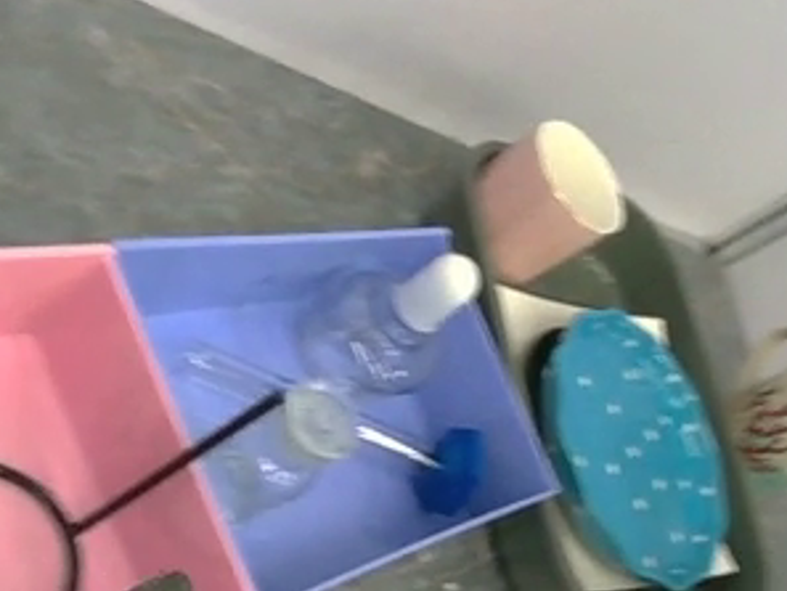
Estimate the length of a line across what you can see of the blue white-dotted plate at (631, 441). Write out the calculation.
Actual size ≈ 19.3 cm
Edge pixels: (582, 315), (688, 587)
Size in the image = √((688 − 582)² + (587 − 315)²) = 292 px
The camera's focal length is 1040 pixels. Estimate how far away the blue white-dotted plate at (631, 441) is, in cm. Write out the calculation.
Depth = focal length × actual size / size in the image = 1040 × 19.3 / 292 = 68.7 cm
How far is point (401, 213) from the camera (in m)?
0.71
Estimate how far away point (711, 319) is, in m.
1.02
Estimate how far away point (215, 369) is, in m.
0.54
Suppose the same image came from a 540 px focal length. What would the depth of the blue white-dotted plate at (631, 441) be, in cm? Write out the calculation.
Depth = focal length × actual size / size in the image = 540 × 19.3 / 292 = 35.7 cm
